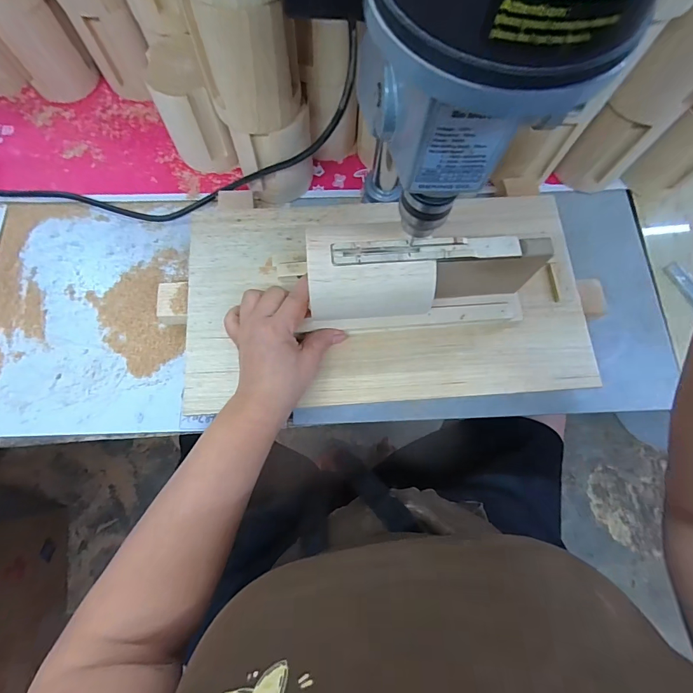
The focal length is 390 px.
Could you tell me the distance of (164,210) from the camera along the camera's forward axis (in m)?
0.438

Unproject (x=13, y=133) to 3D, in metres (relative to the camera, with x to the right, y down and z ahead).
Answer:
(-0.395, -0.253, 0.460)

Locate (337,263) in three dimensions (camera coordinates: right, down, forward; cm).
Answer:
(-0.7, -6.4, 29.7)

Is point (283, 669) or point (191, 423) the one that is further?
point (191, 423)

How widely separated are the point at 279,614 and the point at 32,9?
22.76 inches

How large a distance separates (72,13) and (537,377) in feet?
1.934

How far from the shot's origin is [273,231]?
400 mm

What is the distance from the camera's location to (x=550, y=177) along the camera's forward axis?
0.464 m

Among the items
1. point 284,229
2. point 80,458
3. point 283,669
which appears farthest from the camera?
point 80,458

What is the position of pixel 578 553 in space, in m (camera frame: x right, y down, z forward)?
(0.583, 0.520, 0.975)

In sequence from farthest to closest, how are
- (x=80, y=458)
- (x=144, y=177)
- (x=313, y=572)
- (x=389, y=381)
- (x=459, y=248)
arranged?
1. (x=80, y=458)
2. (x=144, y=177)
3. (x=389, y=381)
4. (x=459, y=248)
5. (x=313, y=572)

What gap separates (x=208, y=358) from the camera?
1.183 feet

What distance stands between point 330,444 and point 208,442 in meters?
0.762

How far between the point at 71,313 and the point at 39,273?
64 mm

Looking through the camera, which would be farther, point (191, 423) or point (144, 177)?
point (144, 177)

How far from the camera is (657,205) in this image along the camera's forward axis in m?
0.439

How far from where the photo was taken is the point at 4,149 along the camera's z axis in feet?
1.484

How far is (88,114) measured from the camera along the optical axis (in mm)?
473

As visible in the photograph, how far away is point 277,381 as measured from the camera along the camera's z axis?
303 millimetres

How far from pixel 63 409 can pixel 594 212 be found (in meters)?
0.609

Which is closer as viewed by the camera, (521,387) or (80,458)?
(521,387)

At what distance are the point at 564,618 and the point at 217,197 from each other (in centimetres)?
44.1

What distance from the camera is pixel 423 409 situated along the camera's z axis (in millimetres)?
386
